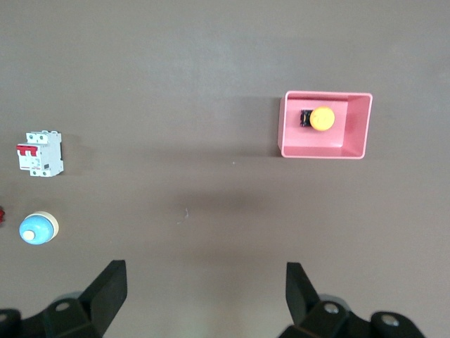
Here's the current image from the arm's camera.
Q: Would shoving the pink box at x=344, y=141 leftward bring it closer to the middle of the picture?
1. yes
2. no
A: 1
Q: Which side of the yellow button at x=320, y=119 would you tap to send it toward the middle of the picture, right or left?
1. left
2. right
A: 2
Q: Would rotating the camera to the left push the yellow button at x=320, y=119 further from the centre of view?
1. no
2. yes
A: 2
